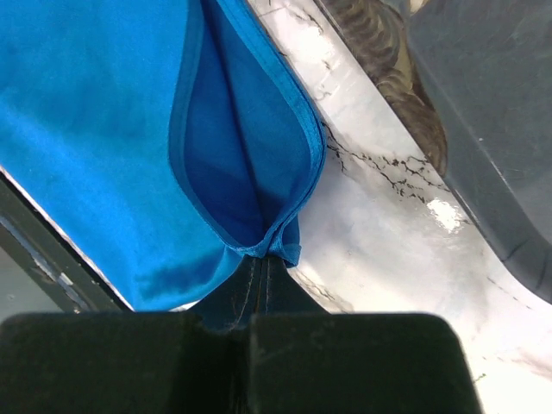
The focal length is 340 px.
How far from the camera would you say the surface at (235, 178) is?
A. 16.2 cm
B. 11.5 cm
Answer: A. 16.2 cm
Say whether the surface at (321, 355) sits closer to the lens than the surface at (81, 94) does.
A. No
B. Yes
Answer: B. Yes
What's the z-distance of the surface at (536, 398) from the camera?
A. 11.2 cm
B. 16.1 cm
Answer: B. 16.1 cm
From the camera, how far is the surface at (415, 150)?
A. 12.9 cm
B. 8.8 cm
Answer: A. 12.9 cm
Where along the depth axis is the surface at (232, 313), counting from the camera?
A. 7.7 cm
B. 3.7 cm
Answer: A. 7.7 cm
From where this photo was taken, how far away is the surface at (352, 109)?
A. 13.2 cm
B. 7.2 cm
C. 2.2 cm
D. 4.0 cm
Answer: A. 13.2 cm
